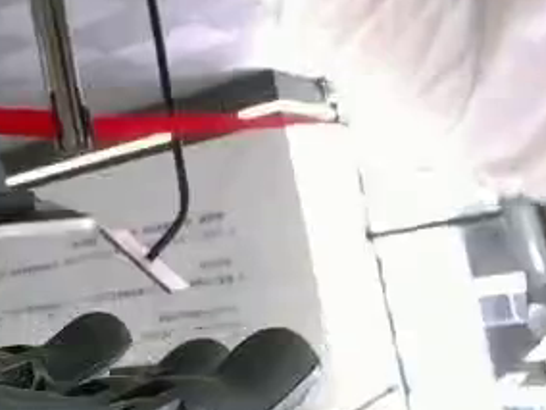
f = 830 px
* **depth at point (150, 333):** 595.4 cm
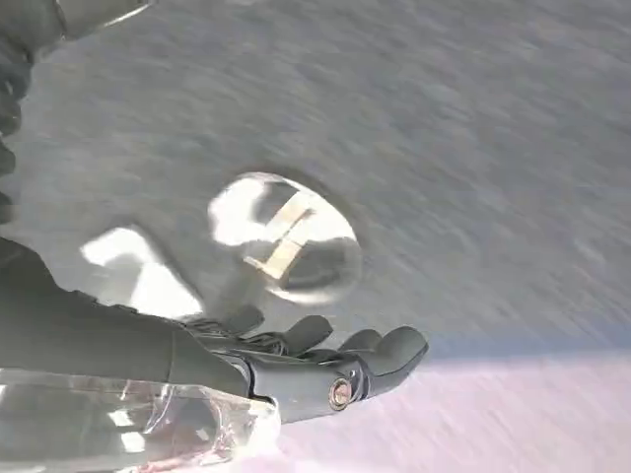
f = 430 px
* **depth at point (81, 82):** 91.3 cm
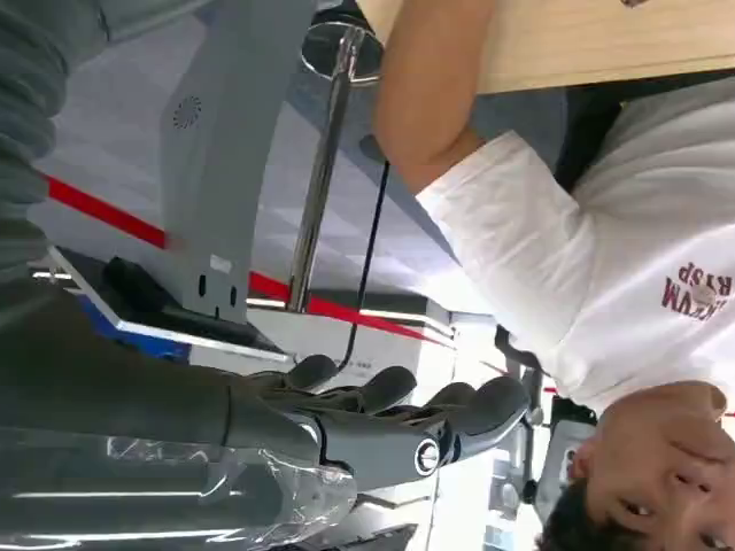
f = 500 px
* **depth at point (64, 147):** 306.6 cm
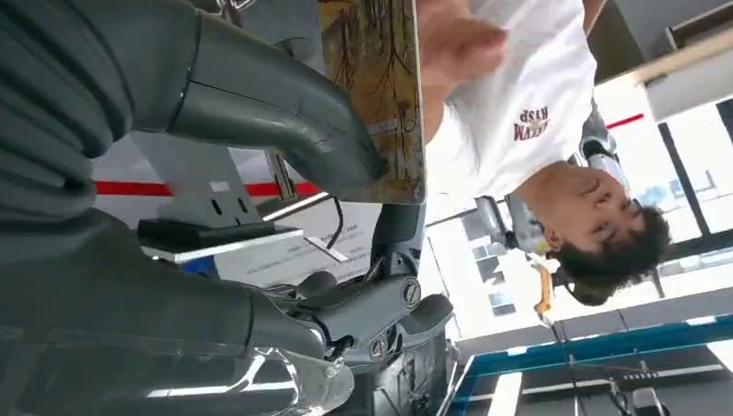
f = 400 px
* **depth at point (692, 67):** 232.0 cm
